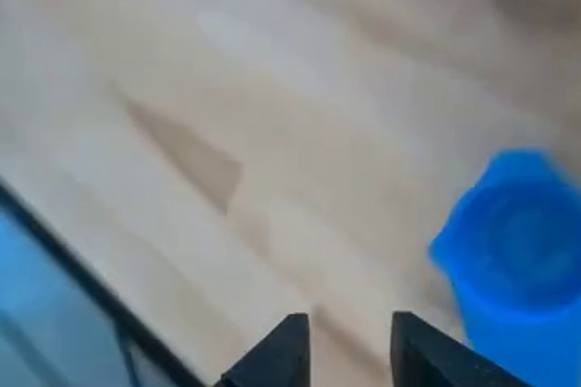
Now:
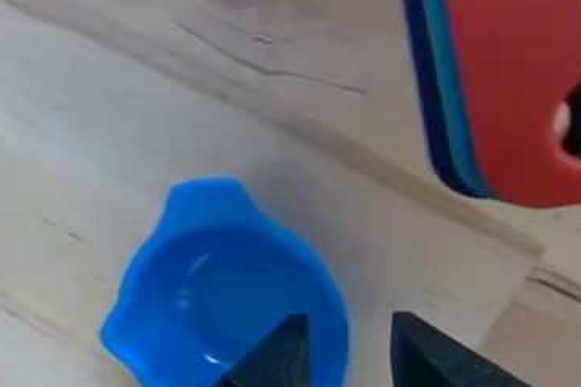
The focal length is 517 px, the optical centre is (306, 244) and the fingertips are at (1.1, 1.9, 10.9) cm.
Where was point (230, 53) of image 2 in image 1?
[529, 71]
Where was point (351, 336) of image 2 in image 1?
out of view
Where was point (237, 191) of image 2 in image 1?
[539, 158]
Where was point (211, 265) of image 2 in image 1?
[516, 208]
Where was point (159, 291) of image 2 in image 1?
[473, 223]
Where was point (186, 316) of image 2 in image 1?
[487, 243]
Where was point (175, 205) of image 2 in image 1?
[495, 166]
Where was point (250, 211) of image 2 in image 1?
[548, 173]
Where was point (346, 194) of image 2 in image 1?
out of view
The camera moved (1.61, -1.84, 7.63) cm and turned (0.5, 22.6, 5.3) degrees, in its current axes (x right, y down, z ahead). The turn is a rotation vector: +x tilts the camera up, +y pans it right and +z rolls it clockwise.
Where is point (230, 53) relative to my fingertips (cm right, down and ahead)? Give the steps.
In image 1: (529, 71)
Lens distortion: small
Without the rotation = (529, 71) rotated by (-0.5, -22.6, -5.3) degrees = (298, 80)
Parallax in x = 298 - 230 = 68 px
Pixels from centre = 298 - 306 = -8 px
Depth = (focal length * move right - pixels from centre * move ahead) / parallax = (517 * 1.61 - (-8) * 7.63) / 68 = (832.37 - (-61.04)) / 68 = 893.41 / 68 = 13.1 cm
Right of the camera = (x - centre x) * depth / focal length = (230 - 306) * 13.1 / 517 = -1.9 cm
Down from the camera = (y - centre y) * depth / focal length = (53 - 244) * 13.1 / 517 = -4.8 cm
From the fingertips = (right, down, depth) - fingertips = (-1.9, -4.8, 13.1) - (1.1, 1.9, 10.9) = (-3.0, -6.7, 2.2) cm
Between the fingers? no
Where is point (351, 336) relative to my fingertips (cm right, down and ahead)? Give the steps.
In image 1: out of view, so can't triangulate
Depth ~ 13.5 cm
Right of the camera = (x - centre x) * depth / focal length = (351 - 306) * 13.5 / 517 = 1.2 cm
Down from the camera = (y - centre y) * depth / focal length = (336 - 244) * 13.5 / 517 = 2.4 cm
From the fingertips = (right, down, depth) - fingertips = (1.2, 2.4, 13.5) - (1.1, 1.9, 10.9) = (0.1, 0.5, 2.6) cm
Between the fingers? no
